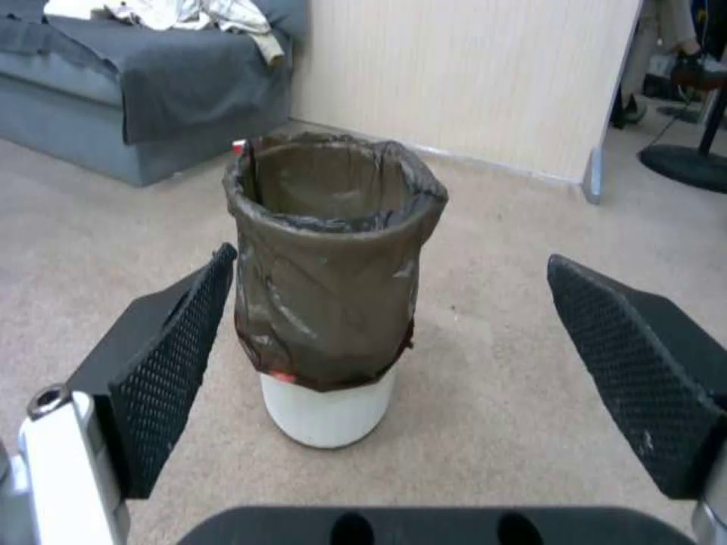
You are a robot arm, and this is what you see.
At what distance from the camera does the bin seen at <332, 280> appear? 375 millimeters
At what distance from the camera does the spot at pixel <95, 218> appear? 853 millimeters
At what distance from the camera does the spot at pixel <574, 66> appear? 1240 millimeters
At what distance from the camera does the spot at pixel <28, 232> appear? 773 millimeters
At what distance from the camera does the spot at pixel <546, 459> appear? 505 millimeters
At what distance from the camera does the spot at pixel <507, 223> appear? 1064 millimeters
